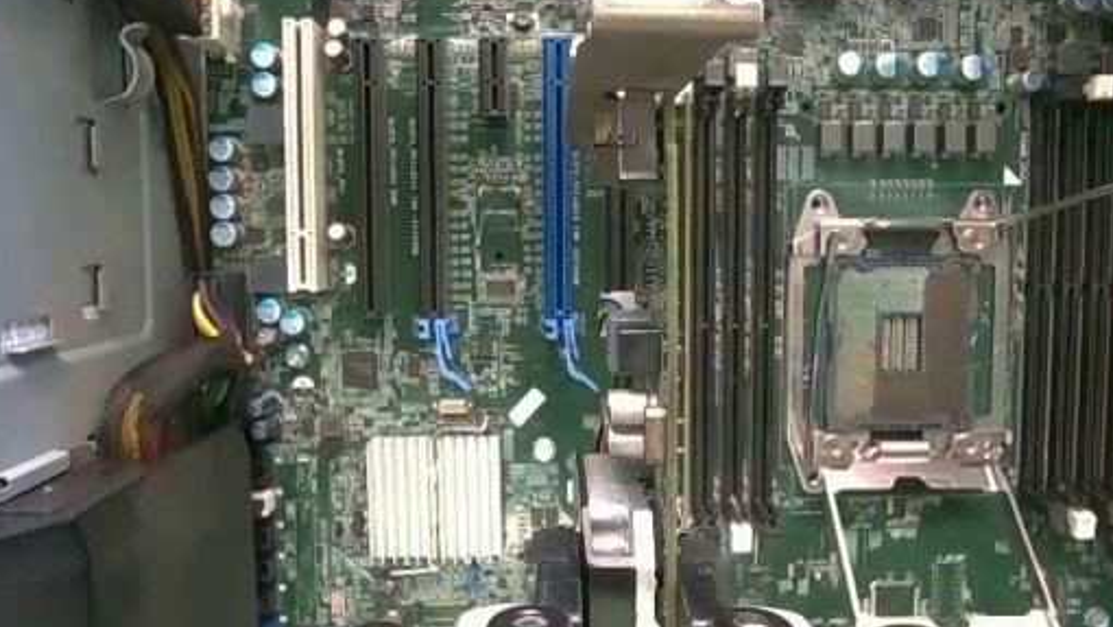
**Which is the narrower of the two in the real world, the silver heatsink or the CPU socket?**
silver heatsink

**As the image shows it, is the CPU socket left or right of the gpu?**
right

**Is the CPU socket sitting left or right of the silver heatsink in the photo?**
right

